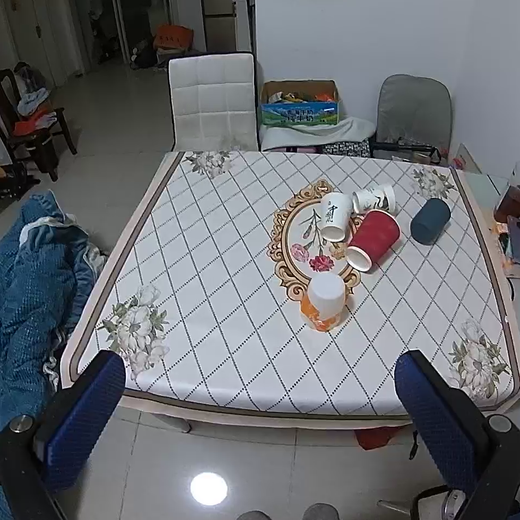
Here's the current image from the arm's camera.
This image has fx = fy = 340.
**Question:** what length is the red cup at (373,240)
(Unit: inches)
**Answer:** 5.4

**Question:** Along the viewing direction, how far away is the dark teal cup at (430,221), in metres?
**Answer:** 0.688

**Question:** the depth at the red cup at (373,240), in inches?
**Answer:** 25.5

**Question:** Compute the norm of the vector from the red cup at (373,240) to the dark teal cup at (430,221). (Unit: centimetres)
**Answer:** 17.2

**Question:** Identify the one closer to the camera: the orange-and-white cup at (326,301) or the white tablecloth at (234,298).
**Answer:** orange-and-white cup

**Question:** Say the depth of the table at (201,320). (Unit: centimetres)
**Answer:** 61.3

